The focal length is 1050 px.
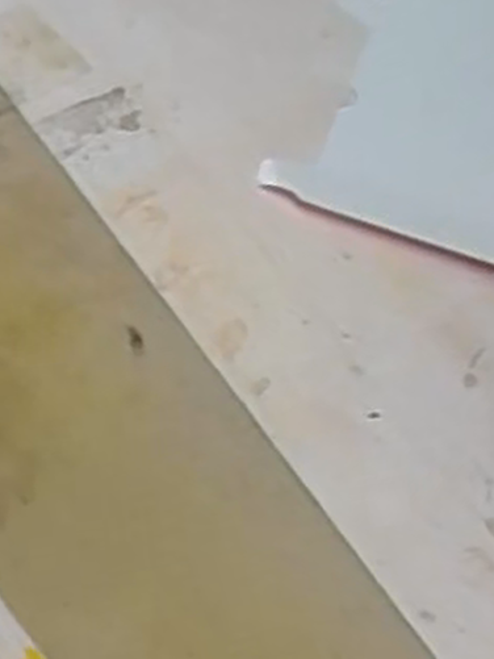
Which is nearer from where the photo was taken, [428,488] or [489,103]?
[428,488]

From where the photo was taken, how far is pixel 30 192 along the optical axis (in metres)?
0.397

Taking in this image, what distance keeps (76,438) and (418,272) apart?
143 mm

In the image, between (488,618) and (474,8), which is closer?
(488,618)

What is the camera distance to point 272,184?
41.4 centimetres

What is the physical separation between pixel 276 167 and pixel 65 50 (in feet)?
0.335

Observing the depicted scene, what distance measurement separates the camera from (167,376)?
368 mm

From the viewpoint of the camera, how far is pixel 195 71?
0.439 metres

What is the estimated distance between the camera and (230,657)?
0.325m

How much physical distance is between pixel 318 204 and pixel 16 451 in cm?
15.1

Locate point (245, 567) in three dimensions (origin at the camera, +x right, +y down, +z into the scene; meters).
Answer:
(0.000, 0.078, 0.340)

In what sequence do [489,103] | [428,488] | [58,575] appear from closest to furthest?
[58,575] → [428,488] → [489,103]

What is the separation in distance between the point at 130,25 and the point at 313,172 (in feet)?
0.334

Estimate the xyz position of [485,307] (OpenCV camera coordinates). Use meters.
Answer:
(0.086, -0.007, 0.401)

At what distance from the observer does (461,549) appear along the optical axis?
0.354 metres

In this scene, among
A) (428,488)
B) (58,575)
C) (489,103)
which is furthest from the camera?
(489,103)

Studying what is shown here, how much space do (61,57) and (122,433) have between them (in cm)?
17.0

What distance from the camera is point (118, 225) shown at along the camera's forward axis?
39.7cm

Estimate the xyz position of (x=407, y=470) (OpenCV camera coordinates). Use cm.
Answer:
(5.5, 4.9, 36.7)

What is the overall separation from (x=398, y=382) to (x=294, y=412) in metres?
0.040

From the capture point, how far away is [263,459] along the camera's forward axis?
0.360 m

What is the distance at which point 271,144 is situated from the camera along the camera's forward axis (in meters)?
0.425
